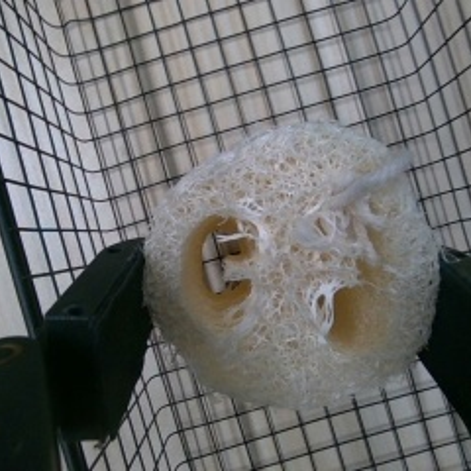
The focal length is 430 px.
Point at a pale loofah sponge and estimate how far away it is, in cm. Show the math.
Location: (297, 340)
Opposite edges: (153, 317), (427, 226)
Size in pixels = √((427 - 153)² + (317 - 226)²) = 289 px
True size ≈ 5.4 cm
Depth = focal length × true size / size in pixels = 430 × 5.4 / 289 = 8.0 cm
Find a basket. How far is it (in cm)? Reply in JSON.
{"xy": [116, 89], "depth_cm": 18.6}
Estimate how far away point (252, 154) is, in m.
0.074
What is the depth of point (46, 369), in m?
0.061
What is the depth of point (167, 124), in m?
0.185
